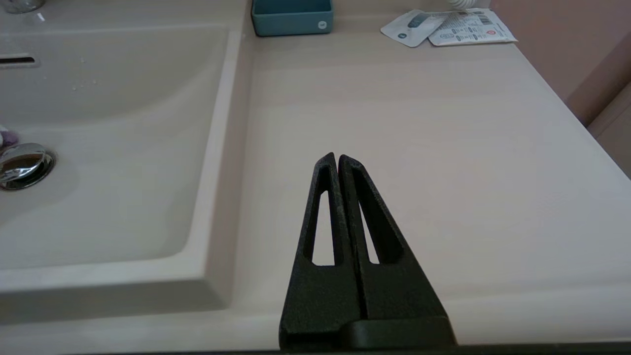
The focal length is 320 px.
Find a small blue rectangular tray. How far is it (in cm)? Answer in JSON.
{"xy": [283, 17], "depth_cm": 44.8}
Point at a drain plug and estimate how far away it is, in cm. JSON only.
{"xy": [27, 161], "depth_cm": 40.1}
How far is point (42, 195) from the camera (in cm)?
37.7
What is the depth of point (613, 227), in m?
0.274
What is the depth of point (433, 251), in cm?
26.5
